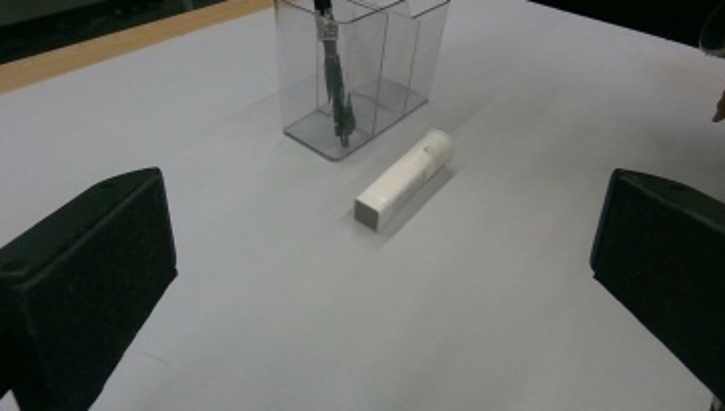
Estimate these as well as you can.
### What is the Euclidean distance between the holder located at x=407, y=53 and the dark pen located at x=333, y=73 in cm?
7.2 cm

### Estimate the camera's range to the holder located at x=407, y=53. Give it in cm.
31.1 cm

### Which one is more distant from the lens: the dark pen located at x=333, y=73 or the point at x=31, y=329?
The dark pen located at x=333, y=73

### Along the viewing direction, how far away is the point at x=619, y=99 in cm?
40.8 cm

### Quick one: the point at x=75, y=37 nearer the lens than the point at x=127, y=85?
No

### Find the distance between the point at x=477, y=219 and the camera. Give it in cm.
28.2 cm

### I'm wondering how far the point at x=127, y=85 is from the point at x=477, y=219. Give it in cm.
31.4 cm

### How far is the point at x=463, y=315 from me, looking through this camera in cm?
22.9 cm

